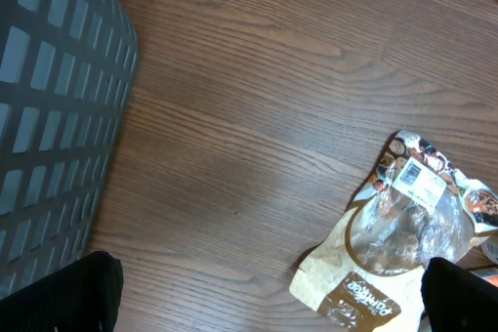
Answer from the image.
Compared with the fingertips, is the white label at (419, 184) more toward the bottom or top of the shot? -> top
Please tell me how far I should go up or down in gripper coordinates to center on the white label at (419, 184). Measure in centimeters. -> down by 10 centimeters
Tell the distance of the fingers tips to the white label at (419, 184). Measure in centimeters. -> 30 centimeters
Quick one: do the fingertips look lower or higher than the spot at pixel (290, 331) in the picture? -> higher
